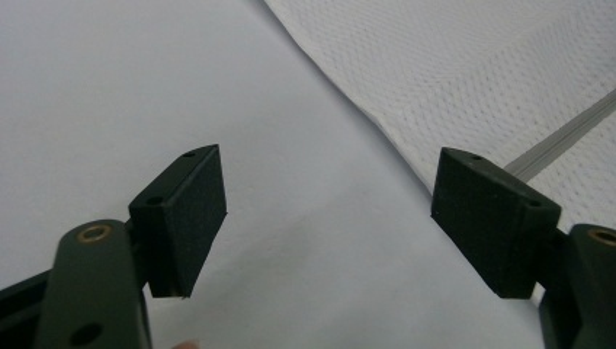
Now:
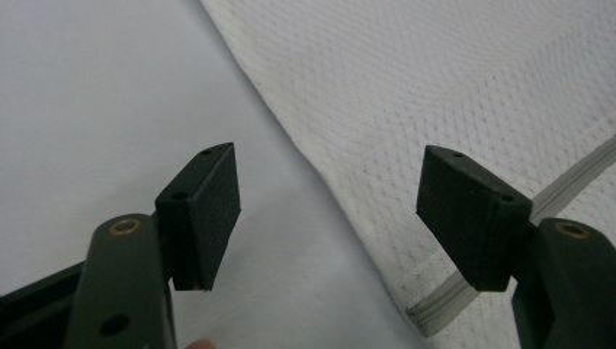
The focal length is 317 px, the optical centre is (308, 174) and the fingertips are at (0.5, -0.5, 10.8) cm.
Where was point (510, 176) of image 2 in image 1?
[523, 123]
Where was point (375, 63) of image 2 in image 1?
[404, 46]
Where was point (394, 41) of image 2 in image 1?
[417, 31]
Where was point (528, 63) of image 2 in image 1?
[527, 44]
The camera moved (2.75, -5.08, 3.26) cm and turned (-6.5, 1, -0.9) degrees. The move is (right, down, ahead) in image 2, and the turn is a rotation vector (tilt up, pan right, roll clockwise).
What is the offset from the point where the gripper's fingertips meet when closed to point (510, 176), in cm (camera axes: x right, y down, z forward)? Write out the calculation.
Same point in image 1: (523, 123)
Lens distortion: small
Corrected for the turn = (523, 123) rotated by (6.5, -1, 0.9) degrees = (521, 90)
Parallax in y = 90 − 176 = -86 px
Pixels from centre = 90 − 174 = -84 px
Depth = (focal length × move down − pixels from centre × move ahead) ÷ parallax = (317 × (-5.08) − (-84) × 3.26) ÷ (-86) = (-1610.36 − (-273.84)) ÷ (-86) = -1336.52 ÷ (-86) = 15.5 cm
Right of the camera ≈ 10.0 cm
Down from the camera ≈ 0.1 cm
Offset = (right, down, depth) − fingertips = (10.0, 0.1, 15.5) − (0.5, -0.5, 10.8) = (9.5, 0.6, 4.7) cm
Between the fingers? no
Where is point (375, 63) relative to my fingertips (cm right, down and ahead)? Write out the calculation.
Same point in image 1: (404, 46)
Lens distortion: small
Corrected for the turn = (404, 46) rotated by (6.5, -1, 0.9) degrees = (405, 4)
Parallax in y = 4 − 63 = -59 px
Pixels from centre = 4 − 174 = -170 px
Depth = (focal length × move down − pixels from centre × move ahead) ÷ parallax = (317 × (-5.08) − (-170) × 3.26) ÷ (-59) = (-1610.36 − (-554.2)) ÷ (-59) = -1056.16 ÷ (-59) = 17.9 cm
Right of the camera = (x − centre x) × depth ÷ focal length = (375 − 308) × 17.9 ÷ 317 = 3.8 cm
Down from the camera = (y − centre y) × depth ÷ focal length = (63 − 174) × 17.9 ÷ 317 = -6.3 cm
Offset = (right, down, depth) − fingertips = (3.8, -6.3, 17.9) − (0.5, -0.5, 10.8) = (3.3, -5.8, 7.1) cm
Between the fingers? no
